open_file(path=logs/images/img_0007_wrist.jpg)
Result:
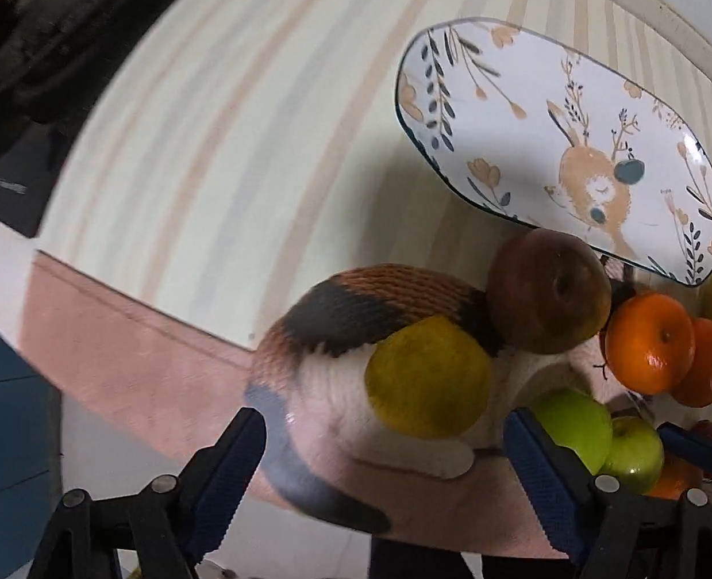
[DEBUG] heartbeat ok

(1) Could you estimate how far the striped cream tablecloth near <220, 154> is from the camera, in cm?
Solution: 20.2 centimeters, roughly.
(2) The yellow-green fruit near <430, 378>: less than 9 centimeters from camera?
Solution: No
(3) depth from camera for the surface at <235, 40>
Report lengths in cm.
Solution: That's 21.2 centimeters.
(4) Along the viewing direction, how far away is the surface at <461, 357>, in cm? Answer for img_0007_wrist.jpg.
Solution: Approximately 13.8 centimeters.
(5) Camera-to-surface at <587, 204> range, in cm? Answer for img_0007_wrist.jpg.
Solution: Roughly 18.6 centimeters.
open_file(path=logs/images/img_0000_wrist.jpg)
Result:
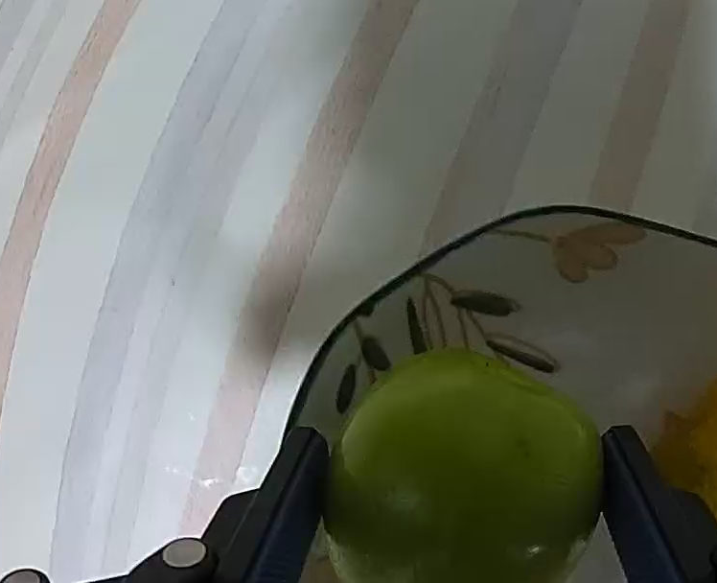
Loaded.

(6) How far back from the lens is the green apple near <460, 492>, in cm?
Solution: I'd say 9.5 centimeters.
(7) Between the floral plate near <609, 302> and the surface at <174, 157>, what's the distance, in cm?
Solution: ~12.5 centimeters
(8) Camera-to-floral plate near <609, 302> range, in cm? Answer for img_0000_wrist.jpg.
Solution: The depth is 14.2 centimeters.
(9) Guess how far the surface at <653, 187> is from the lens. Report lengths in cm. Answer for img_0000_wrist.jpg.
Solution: Looks like 15.5 centimeters.
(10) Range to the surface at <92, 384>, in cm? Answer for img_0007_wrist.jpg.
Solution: 18.9 centimeters or so.
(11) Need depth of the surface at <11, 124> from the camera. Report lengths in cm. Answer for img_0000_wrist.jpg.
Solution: It's about 16.0 centimeters away.
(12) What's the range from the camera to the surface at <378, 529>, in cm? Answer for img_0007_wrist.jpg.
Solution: Estimated at 17.7 centimeters.
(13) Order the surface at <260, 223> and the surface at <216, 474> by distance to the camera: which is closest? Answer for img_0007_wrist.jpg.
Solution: Looks like the surface at <216, 474>.
